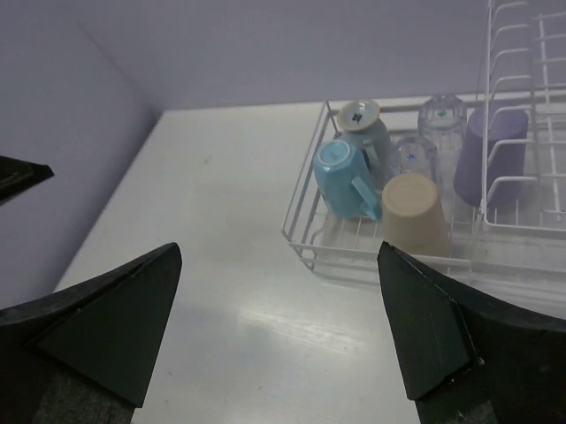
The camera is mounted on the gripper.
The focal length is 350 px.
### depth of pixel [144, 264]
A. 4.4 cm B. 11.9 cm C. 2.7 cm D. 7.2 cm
B. 11.9 cm

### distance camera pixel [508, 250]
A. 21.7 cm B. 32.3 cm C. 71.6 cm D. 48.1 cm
D. 48.1 cm

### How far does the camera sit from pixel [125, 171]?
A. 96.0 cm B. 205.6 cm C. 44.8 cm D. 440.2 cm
A. 96.0 cm

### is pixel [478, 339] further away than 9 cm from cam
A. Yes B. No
B. No

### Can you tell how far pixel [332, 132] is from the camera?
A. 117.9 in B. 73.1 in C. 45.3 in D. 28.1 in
D. 28.1 in

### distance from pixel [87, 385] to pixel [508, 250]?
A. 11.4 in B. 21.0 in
B. 21.0 in

